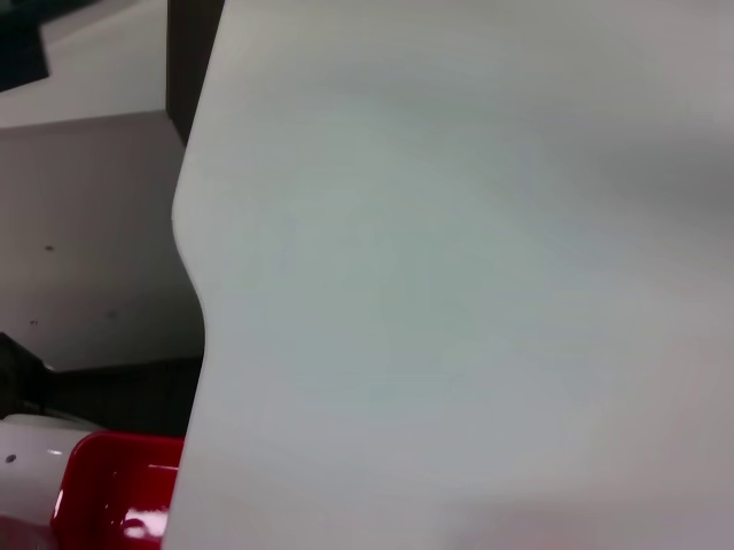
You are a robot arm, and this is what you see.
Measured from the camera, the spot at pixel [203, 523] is 20.7 centimetres away.
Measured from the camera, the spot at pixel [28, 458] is 74.0 centimetres away.
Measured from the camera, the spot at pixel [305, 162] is 26.0 centimetres away.
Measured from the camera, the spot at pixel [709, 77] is 26.3 centimetres away.
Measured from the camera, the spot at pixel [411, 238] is 24.3 centimetres away.
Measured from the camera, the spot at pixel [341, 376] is 22.3 centimetres away.
